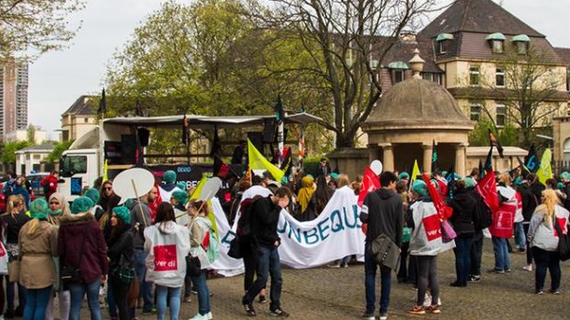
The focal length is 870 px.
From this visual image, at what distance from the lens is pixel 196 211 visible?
11.9 meters

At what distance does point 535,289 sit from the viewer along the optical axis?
13385mm

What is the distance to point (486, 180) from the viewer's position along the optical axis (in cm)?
1613

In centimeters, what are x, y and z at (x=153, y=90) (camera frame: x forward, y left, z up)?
(5148, 773, 407)

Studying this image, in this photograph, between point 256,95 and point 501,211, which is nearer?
point 501,211

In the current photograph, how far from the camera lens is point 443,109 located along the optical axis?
2694cm

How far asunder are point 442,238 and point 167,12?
43665mm

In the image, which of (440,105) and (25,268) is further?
(440,105)

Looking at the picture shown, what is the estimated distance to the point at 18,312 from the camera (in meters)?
12.1

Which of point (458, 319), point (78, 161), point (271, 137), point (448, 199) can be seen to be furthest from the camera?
point (78, 161)

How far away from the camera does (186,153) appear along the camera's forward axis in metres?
28.2

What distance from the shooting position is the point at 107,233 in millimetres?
10140

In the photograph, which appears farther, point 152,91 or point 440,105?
point 152,91

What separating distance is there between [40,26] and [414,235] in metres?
17.8

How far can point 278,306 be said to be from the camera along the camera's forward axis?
11651 millimetres

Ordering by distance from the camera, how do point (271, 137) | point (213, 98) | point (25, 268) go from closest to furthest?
1. point (25, 268)
2. point (271, 137)
3. point (213, 98)

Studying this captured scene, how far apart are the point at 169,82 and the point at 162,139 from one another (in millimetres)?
14240

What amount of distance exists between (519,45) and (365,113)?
3874 cm

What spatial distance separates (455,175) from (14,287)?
9.98m

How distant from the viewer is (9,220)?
434 inches

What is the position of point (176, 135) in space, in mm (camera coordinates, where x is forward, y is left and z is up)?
(37252, 4636, 1037)

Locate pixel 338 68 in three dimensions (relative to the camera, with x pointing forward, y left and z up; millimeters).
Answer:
(42077, -2606, 4435)

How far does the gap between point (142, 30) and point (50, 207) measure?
1733 inches
